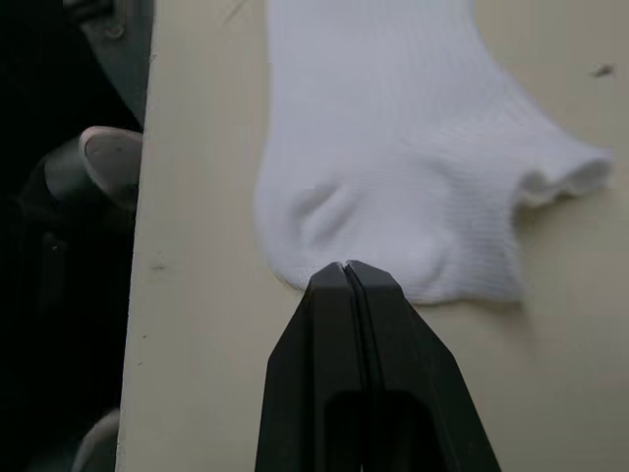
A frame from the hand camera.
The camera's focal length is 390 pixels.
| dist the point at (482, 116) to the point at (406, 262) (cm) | 6 |
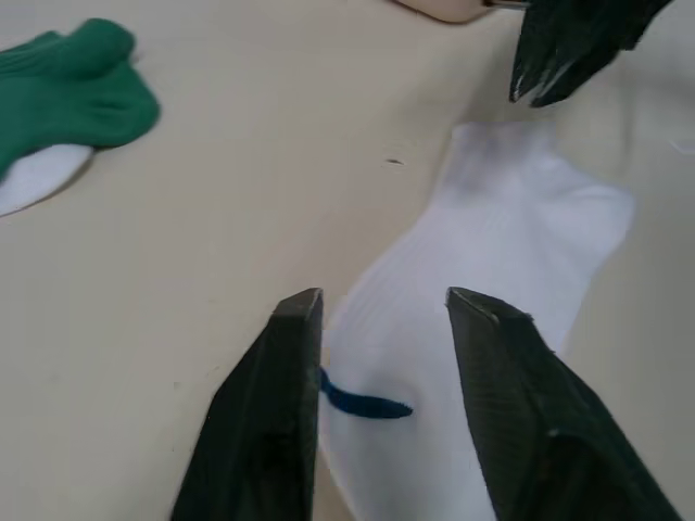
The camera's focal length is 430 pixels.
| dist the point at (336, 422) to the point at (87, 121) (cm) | 19 |
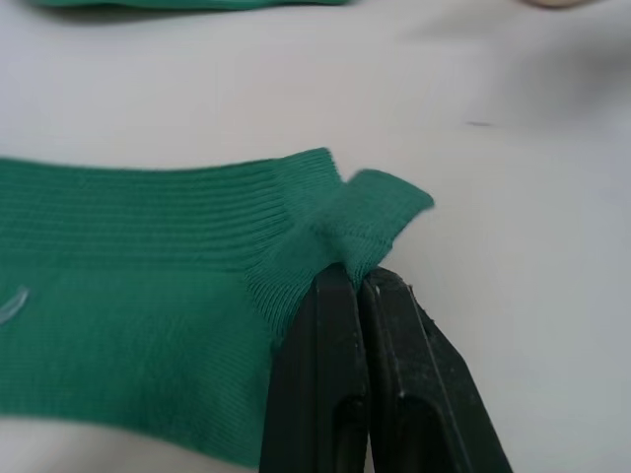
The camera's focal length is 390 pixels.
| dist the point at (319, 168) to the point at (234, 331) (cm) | 6 |
